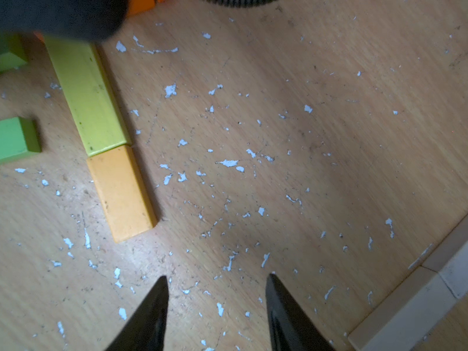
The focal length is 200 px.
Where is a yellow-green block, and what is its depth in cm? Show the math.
Location: (81, 75)
Edge pixels: (66, 99), (108, 82)
Span in the image = √((108 - 66)² + (99 - 82)²) = 45 px
Physical span ≈ 3.1 cm
Distance from the camera = focal length · physical span / span in the image = 200 · 3.1 / 45 = 13.8 cm
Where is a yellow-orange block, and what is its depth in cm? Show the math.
Location: (112, 166)
Edge pixels: (107, 151), (136, 234)
Span in the image = √((136 - 107)² + (234 - 151)²) = 88 px
Physical span ≈ 5.9 cm
Distance from the camera = focal length · physical span / span in the image = 200 · 5.9 / 88 = 13.4 cm
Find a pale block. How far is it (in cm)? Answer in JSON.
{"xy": [422, 300], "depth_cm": 16.0}
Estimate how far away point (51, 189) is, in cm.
14.9
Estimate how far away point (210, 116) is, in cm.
16.1
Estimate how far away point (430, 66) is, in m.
0.181
